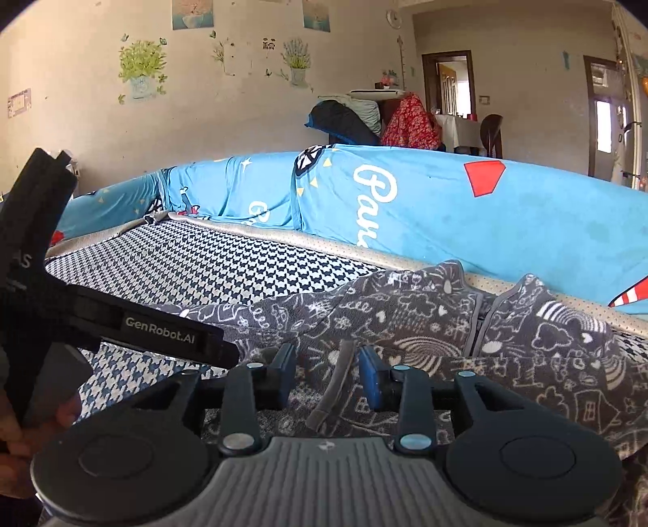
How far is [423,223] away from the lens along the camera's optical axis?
42.5cm

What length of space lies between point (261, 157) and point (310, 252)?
0.296 m

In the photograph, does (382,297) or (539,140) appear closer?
(382,297)

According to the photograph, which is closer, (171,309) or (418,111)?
(171,309)

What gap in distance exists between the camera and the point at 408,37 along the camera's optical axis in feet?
8.731

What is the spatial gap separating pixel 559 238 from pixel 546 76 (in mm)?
4223

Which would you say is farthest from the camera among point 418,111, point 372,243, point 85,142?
point 418,111

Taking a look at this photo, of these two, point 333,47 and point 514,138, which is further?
point 514,138

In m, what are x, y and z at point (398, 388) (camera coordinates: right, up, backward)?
(0.023, -0.034, -0.091)

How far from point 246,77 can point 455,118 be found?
156.0 centimetres

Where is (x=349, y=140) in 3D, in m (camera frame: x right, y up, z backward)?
(0.167, 1.000, -1.977)

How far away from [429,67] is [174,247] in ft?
15.753

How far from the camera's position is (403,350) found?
0.830 ft

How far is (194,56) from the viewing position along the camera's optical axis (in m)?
1.449

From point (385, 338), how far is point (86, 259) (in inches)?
32.16

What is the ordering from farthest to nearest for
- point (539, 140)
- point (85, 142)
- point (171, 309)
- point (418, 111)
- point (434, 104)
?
1. point (434, 104)
2. point (539, 140)
3. point (418, 111)
4. point (85, 142)
5. point (171, 309)

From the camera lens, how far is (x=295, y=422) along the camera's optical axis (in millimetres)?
215

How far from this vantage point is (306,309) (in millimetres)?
330

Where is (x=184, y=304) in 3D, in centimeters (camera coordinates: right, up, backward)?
(-21.4, -3.5, -41.9)

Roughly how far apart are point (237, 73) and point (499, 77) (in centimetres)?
353.8

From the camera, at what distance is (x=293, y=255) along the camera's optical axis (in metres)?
0.516

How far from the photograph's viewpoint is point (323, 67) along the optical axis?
6.977 feet

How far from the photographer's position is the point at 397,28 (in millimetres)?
2501
